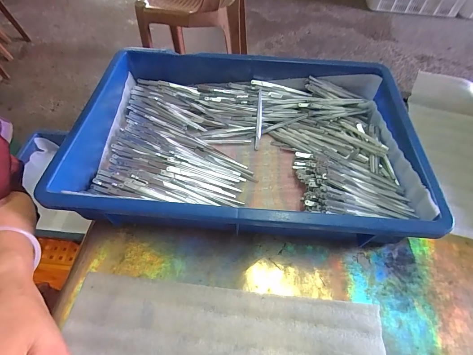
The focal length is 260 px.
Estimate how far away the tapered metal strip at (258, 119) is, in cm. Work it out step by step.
Opposite edges: (261, 89), (256, 150)
Actual size ≈ 9.7 cm
Apparent size = √((261 − 256)² + (150 − 89)²) = 61 px
Distance = focal length × actual size / apparent size = 260 × 9.7 / 61 = 41.3 cm
